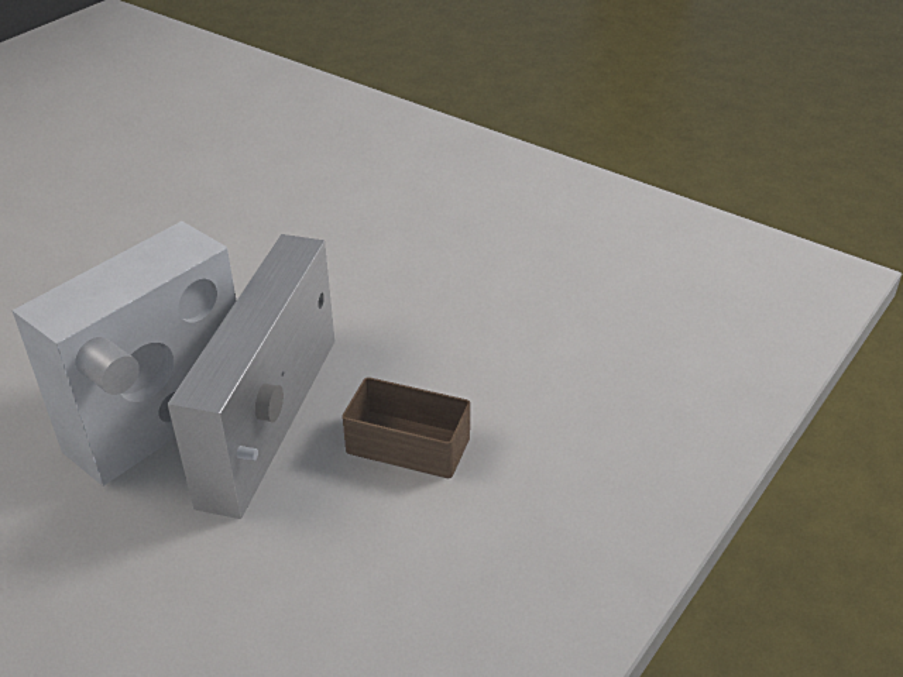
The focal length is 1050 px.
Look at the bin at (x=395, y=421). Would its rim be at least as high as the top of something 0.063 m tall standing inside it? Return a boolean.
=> false
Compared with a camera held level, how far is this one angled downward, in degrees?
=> 40°
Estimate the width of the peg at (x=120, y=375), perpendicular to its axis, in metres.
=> 0.028 m
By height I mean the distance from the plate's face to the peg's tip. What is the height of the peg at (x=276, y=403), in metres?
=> 0.010 m
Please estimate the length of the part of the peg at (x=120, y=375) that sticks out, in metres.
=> 0.030 m
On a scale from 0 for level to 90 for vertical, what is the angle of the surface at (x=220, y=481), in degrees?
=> 90°
